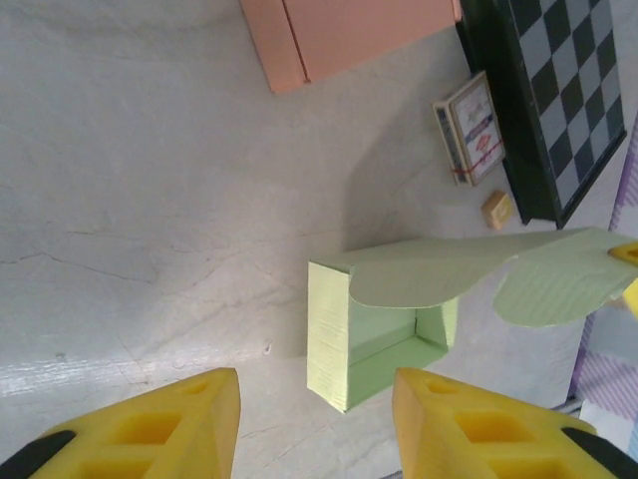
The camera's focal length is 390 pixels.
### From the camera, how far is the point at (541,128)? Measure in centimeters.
38.0 cm

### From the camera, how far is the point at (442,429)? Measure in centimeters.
6.3 cm

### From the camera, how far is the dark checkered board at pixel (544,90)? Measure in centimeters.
37.1 cm

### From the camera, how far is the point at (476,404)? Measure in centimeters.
7.1 cm

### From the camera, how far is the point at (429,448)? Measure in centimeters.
6.7 cm

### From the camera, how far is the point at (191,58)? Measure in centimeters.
23.2 cm

